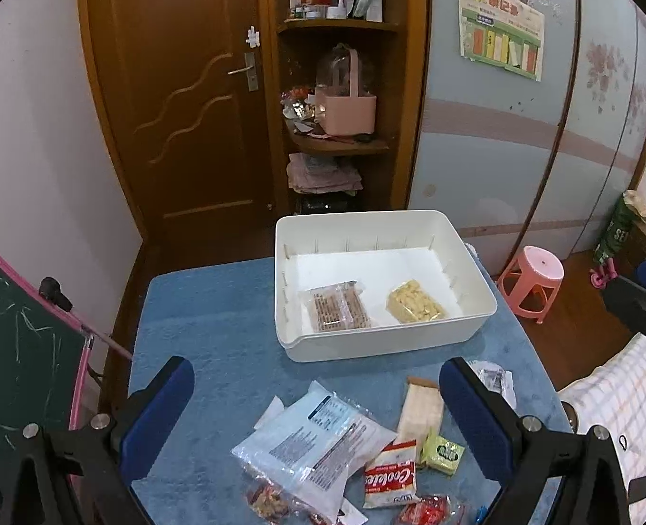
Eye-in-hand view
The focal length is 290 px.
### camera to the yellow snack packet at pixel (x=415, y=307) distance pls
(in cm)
43.1 centimetres

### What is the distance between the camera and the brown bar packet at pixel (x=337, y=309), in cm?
42.0 centimetres

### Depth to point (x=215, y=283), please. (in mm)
509 millimetres

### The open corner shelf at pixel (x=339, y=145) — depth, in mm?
904 millimetres

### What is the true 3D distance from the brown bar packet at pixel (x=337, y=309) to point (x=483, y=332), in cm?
25.6 centimetres

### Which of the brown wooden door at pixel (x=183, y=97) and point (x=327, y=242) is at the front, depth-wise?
point (x=327, y=242)

